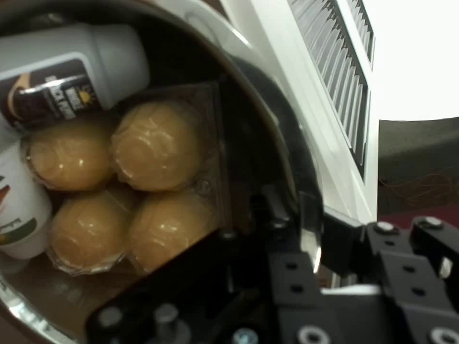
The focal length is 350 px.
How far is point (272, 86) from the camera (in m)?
0.14
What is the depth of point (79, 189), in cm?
18.7
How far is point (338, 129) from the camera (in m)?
0.25
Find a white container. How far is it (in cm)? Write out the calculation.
Location: (40, 77)
Edge pixels: (45, 30), (57, 121)
Size in the image = √((57 − 45)² + (121 − 30)²) = 92 px
Physical size ≈ 4.0 cm
Distance = focal length × physical size ÷ size in the image = 350 × 4.0 ÷ 92 = 15.2 cm
